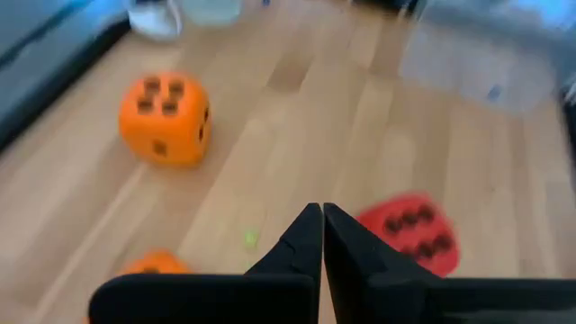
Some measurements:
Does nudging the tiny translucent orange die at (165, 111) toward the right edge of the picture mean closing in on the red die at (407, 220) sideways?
Yes
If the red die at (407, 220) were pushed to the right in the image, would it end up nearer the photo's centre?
No
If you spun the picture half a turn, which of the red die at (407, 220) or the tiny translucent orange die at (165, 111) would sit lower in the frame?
The tiny translucent orange die
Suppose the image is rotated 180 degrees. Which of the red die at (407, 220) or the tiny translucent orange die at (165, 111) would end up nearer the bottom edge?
The tiny translucent orange die
